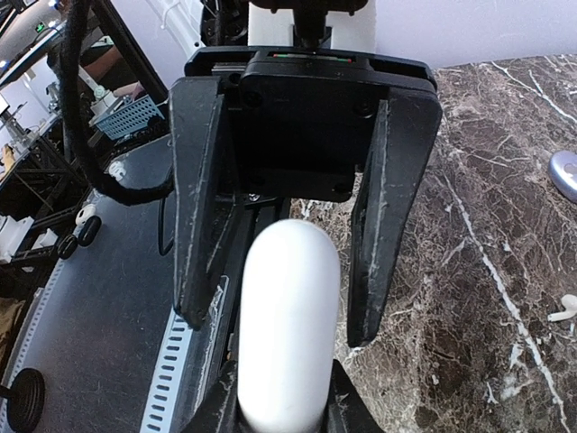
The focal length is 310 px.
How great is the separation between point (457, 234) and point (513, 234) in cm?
5.6

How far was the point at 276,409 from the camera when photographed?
6.2cm

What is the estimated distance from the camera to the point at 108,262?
1.421ft

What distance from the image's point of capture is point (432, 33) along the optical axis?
438mm

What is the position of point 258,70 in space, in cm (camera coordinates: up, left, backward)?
(5.0, 0.7, -9.7)

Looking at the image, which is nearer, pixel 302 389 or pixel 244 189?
pixel 302 389

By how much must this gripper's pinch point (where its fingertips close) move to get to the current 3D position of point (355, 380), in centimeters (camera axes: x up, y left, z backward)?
(-7.3, -5.8, -11.7)

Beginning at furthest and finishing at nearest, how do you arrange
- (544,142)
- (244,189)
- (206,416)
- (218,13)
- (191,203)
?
(544,142), (218,13), (244,189), (191,203), (206,416)

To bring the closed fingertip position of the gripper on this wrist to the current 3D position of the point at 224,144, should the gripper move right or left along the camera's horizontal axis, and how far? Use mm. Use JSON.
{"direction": "left", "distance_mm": 19}

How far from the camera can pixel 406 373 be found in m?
0.199

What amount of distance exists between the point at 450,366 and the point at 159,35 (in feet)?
2.192

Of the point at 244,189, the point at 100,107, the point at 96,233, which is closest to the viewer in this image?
the point at 244,189

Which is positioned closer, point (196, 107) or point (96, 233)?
point (196, 107)

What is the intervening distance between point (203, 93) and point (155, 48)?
1.874 feet

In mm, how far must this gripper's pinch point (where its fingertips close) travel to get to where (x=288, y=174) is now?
80

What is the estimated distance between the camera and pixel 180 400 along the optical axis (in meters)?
0.245

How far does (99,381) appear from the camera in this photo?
0.955 ft

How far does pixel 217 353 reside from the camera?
26.7 cm

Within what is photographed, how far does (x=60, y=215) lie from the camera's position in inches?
23.47

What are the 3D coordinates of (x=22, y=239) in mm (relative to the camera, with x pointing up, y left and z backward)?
(-60, 694, -634)

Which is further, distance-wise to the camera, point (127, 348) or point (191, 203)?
point (127, 348)

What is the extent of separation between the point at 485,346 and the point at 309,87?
0.720 ft

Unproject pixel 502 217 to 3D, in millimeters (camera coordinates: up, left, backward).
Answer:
(0, -211, -241)

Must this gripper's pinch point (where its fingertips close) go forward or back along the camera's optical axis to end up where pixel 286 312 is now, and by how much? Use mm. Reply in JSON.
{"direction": "back", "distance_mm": 27}

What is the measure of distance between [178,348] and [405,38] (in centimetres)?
58.1

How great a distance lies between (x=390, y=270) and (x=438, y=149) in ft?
1.018

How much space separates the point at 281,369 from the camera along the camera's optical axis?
6.4 centimetres
